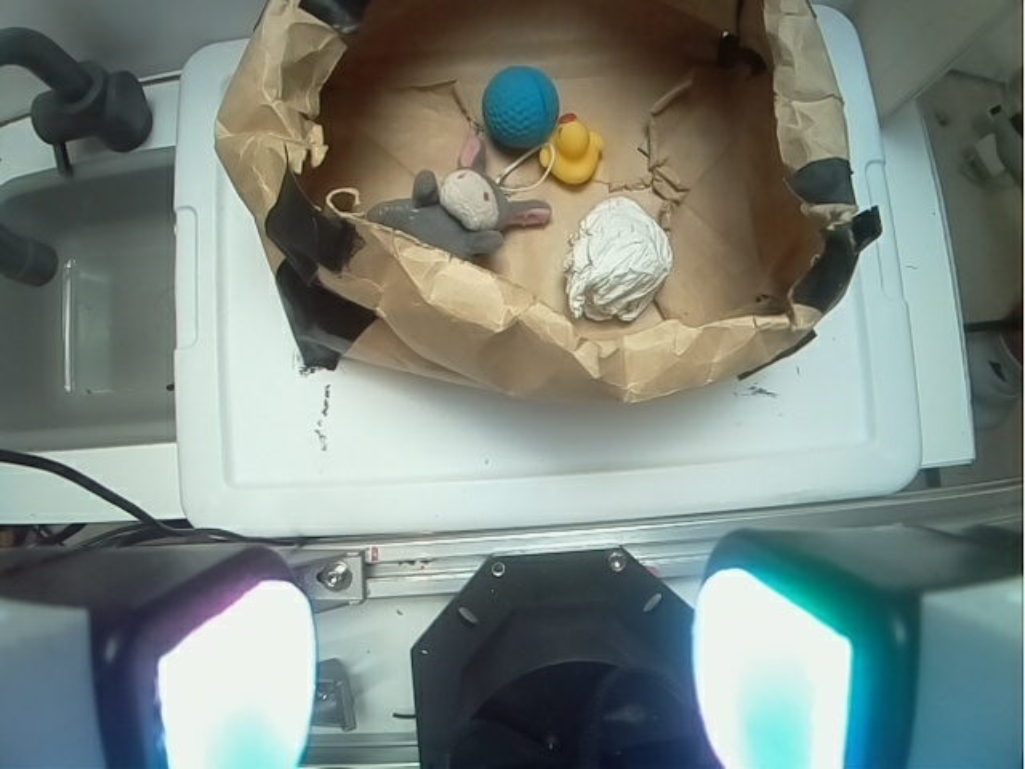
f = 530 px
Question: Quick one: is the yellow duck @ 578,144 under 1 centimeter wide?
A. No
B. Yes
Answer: A. No

